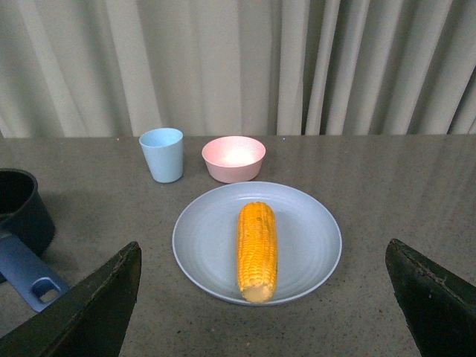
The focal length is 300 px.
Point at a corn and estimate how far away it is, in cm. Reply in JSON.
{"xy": [256, 236], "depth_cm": 35.0}
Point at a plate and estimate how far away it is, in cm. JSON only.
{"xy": [204, 238], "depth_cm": 42.2}
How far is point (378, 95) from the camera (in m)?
0.679
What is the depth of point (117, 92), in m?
0.696
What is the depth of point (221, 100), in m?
0.667
